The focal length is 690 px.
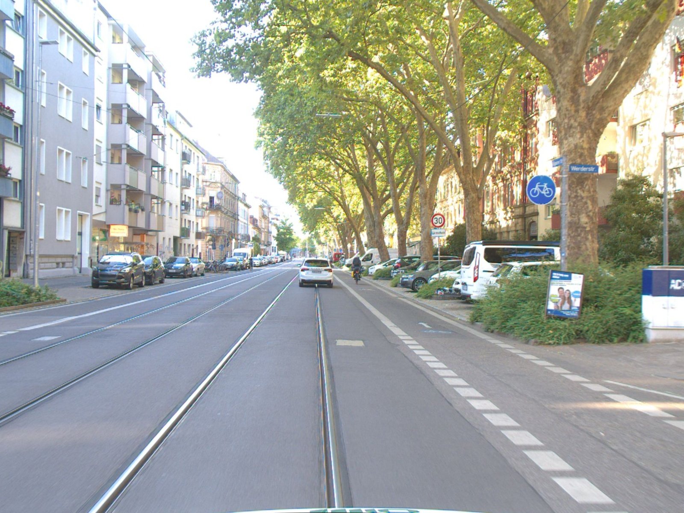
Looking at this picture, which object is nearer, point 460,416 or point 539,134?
point 460,416

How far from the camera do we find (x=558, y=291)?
1401 cm

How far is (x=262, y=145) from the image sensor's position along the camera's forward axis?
70476 mm

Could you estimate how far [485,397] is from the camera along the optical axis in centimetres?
777

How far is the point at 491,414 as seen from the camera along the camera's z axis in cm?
692

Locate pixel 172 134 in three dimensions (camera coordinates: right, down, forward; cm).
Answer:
(-1774, -1219, 7166)

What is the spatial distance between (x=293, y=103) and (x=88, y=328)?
2820 centimetres

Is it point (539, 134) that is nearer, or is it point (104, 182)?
point (104, 182)

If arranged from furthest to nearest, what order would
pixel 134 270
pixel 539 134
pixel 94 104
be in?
1. pixel 539 134
2. pixel 94 104
3. pixel 134 270

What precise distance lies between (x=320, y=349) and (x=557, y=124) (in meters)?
9.16

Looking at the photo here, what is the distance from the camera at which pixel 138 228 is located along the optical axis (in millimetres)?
57158

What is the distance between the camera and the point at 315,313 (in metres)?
18.2

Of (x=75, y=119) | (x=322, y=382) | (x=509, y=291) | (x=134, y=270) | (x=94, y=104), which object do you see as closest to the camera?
(x=322, y=382)

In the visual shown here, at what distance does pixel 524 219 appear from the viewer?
5601 centimetres

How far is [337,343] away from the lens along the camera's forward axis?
12.3m

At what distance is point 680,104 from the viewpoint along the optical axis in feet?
108

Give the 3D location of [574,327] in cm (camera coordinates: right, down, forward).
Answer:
(453, 132, 1355)

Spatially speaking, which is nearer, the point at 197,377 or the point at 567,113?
the point at 197,377

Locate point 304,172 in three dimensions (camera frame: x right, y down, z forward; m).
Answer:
(-4.07, -8.68, 74.80)

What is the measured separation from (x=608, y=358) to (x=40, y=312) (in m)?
14.8

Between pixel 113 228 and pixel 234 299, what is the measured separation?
30202 millimetres

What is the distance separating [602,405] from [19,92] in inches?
1356

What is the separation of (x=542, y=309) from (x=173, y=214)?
62.2m
